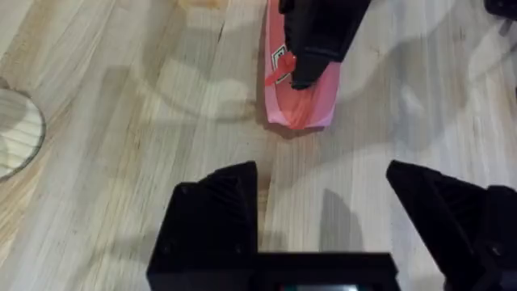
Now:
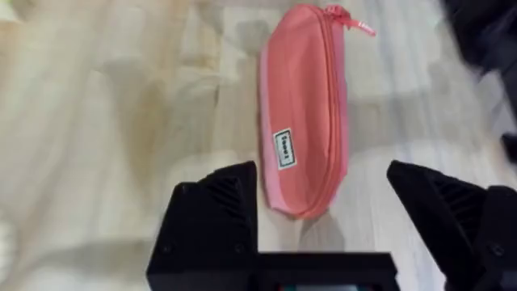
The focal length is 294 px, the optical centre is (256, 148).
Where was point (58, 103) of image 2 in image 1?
[88, 31]
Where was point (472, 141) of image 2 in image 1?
[480, 90]
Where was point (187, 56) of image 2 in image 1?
out of view
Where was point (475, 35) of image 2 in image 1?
out of view
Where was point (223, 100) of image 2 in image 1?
[225, 36]
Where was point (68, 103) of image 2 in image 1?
[95, 32]
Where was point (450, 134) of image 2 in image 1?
[455, 82]
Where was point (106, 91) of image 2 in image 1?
[126, 24]
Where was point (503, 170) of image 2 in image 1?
[512, 120]
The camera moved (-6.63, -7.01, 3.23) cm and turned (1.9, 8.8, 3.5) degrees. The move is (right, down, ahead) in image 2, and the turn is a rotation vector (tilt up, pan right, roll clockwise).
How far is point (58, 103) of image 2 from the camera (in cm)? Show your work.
Same point in image 1: (88, 31)
Lens distortion: small
Without the rotation = (88, 31) rotated by (-1.9, -8.8, -3.5) degrees = (17, 43)
Disparity in y = 43 - 103 = -60 px
Pixels from centre = 43 - 148 = -105 px
Depth = (focal length * move down - pixels from centre * move ahead) / disparity = (294 * (-7.01) - (-105) * 3.23) / (-60) = (-2060.94 - (-339.15)) / (-60) = -1721.79 / (-60) = 28.7 cm
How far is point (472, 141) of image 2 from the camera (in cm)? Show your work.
Same point in image 1: (480, 90)
Lens distortion: small
Without the rotation = (480, 90) rotated by (-1.9, -8.8, -3.5) degrees = (411, 94)
Disparity in x = 411 - 472 = -61 px
Pixels from centre = 411 - 256 = 155 px
Depth = (focal length * move right - pixels from centre * move ahead) / disparity = (294 * (-6.63) - 155 * 3.23) / (-61) = (-1949.22 - 500.65) / (-61) = -2449.87 / (-61) = 40.2 cm
